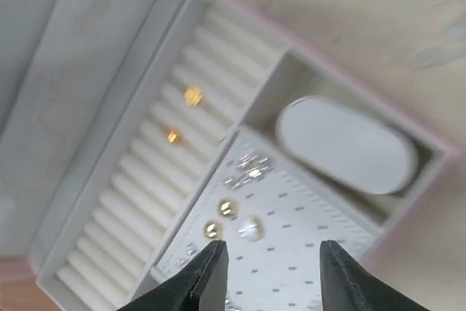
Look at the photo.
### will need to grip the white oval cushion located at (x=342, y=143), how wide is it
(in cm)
3.5 centimetres or so.

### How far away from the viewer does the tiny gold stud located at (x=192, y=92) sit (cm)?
25.4 centimetres, roughly.

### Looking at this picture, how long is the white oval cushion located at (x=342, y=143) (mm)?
close to 73 millimetres

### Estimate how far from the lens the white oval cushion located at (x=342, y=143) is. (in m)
It's about 0.210 metres away.

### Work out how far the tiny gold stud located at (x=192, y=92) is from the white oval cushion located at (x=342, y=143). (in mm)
Roughly 103 millimetres in a straight line.

